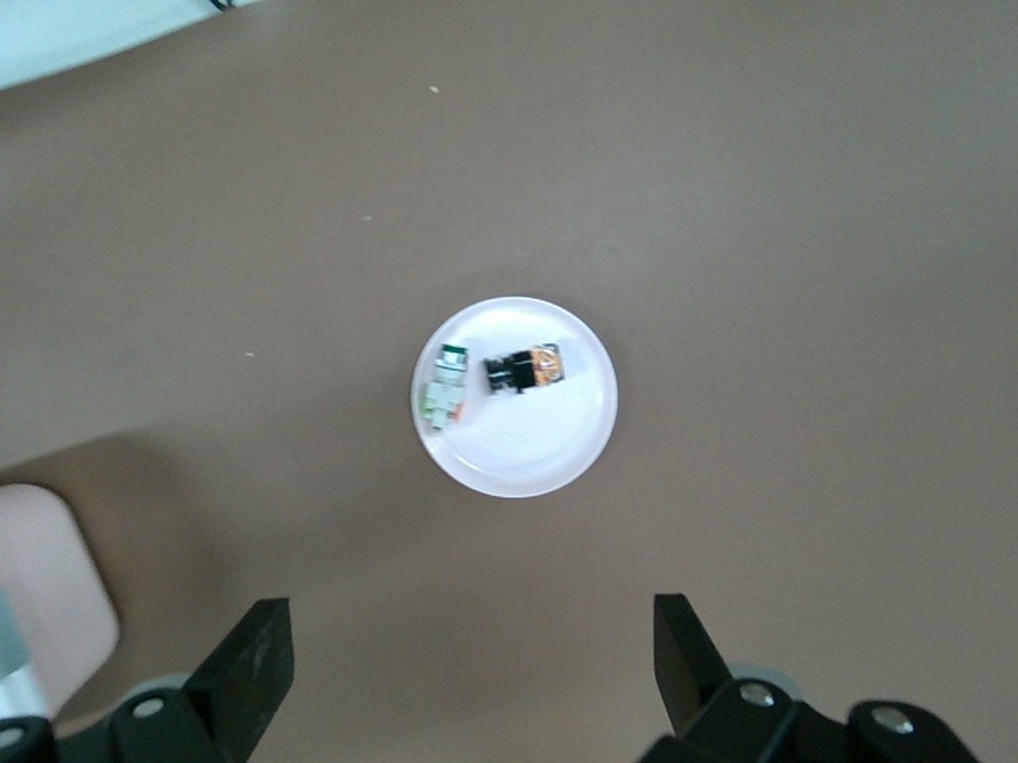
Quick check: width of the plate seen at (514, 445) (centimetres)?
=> 18.9
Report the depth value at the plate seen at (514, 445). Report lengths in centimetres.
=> 58.3
